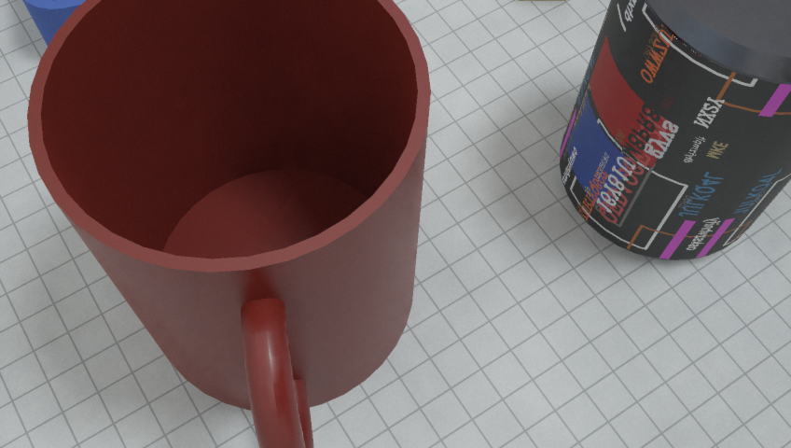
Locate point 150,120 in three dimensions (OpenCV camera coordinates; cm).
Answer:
(-7.2, -3.0, 25.0)

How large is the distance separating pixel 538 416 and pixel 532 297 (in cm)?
4.1

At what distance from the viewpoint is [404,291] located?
0.251 metres

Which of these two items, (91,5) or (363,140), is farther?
(363,140)

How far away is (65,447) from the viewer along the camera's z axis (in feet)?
0.872

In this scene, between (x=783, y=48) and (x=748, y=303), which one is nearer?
(x=783, y=48)

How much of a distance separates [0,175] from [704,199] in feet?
0.801

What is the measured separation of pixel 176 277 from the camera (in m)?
0.177

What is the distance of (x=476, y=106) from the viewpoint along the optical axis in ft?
1.072

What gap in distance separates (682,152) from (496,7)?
136mm

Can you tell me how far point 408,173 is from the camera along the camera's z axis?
18.5 cm

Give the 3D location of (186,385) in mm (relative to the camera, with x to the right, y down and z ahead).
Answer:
(-68, 52, 275)

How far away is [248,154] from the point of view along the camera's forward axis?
29.5 cm

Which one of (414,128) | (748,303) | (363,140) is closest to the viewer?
(414,128)

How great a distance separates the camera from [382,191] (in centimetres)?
18.2

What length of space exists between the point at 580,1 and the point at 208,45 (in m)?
0.176

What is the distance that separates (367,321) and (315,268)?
0.053 metres

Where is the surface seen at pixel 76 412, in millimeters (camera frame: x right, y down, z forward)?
(-102, 60, 271)

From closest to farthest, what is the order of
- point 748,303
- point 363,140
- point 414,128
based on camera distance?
point 414,128, point 363,140, point 748,303

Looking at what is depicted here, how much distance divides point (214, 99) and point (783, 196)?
20.6 centimetres

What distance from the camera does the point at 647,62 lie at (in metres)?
0.224

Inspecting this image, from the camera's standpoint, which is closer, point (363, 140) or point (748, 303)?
point (363, 140)

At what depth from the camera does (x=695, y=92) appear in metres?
0.218
